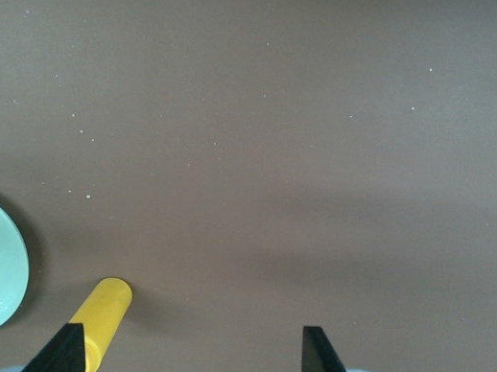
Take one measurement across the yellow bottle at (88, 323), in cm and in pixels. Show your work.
True size ≈ 4.6 cm
Endpoints: (73, 315), (113, 336)
Size in pixels = √((113 - 73)² + (336 - 315)²) = 45 px
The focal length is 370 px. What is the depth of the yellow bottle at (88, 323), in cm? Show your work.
Distance = focal length · true size / size in pixels = 370 · 4.6 / 45 = 37.8 cm
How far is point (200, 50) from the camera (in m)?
0.410
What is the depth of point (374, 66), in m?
0.415
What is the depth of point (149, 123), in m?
0.425
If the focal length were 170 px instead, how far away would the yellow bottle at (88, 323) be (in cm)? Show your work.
Distance = focal length · true size / size in pixels = 170 · 4.6 / 45 = 17.4 cm
